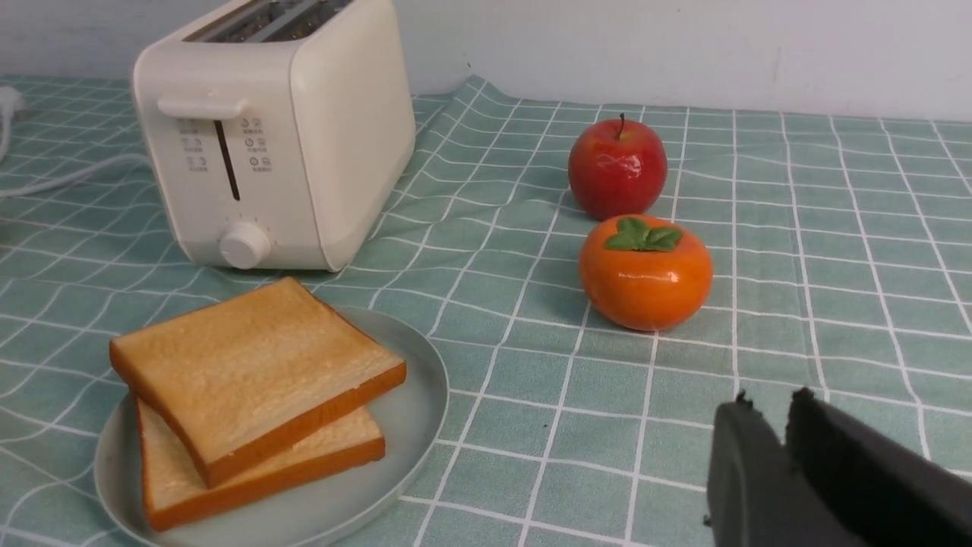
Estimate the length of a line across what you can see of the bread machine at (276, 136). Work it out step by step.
True size ≈ 22.1 cm
Endpoints: (143, 136), (414, 136)
Apparent size = 414 - 143 = 271 px
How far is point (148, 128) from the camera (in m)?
0.458
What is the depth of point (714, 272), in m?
0.484
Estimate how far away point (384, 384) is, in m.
0.385
